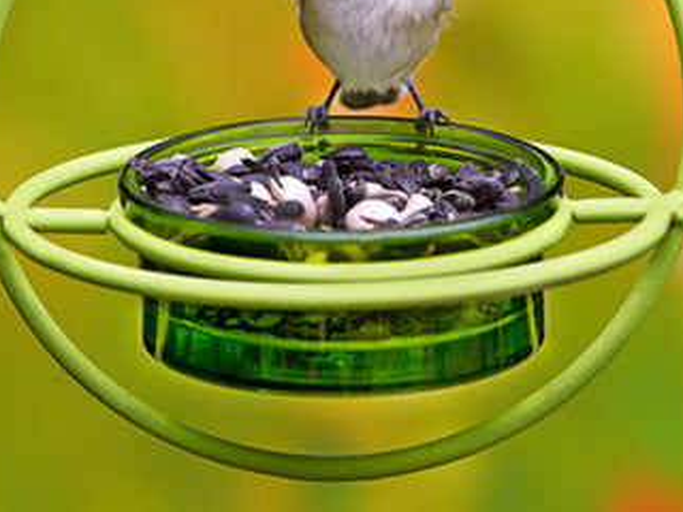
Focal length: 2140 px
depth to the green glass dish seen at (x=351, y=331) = 54.5 cm
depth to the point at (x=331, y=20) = 63.8 cm
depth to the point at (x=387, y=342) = 54.5 cm
